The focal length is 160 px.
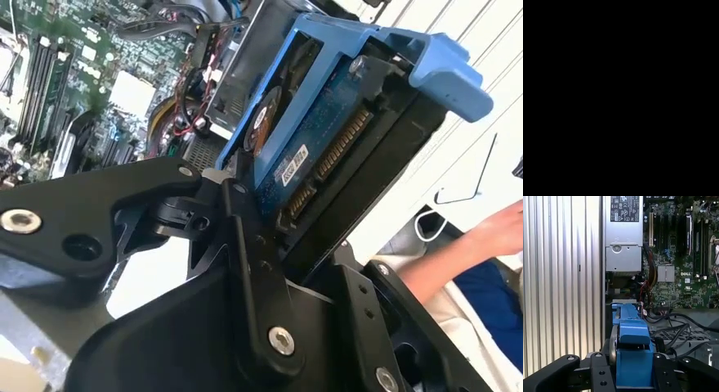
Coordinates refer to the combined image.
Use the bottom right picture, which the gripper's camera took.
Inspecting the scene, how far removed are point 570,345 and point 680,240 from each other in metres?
0.395

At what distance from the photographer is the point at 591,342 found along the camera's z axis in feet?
1.459

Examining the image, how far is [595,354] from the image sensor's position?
11.4cm

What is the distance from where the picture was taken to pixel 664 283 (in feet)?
1.421

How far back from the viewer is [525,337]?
1.428 ft

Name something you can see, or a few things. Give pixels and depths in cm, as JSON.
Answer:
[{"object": "blue carrier", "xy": [631, 347], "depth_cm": 11.2}]

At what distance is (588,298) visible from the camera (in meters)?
0.445

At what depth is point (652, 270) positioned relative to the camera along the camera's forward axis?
0.362 m

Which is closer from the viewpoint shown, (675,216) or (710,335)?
(710,335)

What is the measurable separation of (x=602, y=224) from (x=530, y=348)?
0.383 metres

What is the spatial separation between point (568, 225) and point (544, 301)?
221 millimetres

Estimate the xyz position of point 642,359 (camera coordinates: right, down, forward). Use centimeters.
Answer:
(1.4, 4.3, 10.6)

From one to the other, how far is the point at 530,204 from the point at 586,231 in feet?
0.554

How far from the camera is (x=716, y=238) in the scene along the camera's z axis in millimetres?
433

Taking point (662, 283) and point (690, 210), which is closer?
point (690, 210)

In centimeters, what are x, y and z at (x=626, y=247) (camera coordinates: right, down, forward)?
(1.0, -8.1, 28.2)

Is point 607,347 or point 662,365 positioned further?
point 607,347

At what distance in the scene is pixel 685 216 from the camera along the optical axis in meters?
0.369
